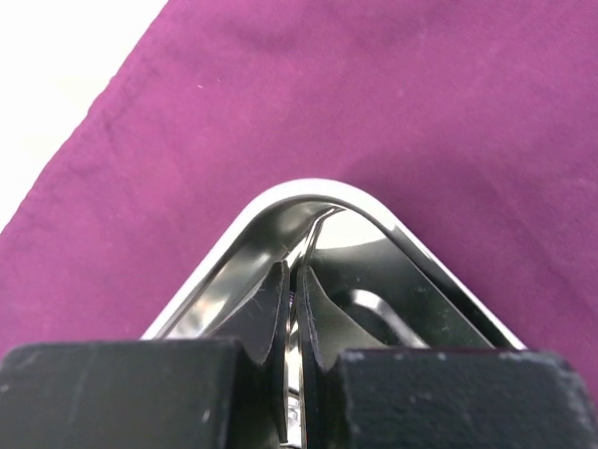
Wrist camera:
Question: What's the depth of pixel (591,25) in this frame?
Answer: Pixel (591,25) sits about 11 cm away.

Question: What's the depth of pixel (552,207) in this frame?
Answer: Pixel (552,207) sits about 12 cm away.

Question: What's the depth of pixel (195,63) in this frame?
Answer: Pixel (195,63) sits about 17 cm away.

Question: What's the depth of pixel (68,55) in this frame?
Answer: Pixel (68,55) sits about 20 cm away.

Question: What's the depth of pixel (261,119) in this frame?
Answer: Pixel (261,119) sits about 16 cm away.

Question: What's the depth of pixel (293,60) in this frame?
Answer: Pixel (293,60) sits about 15 cm away.

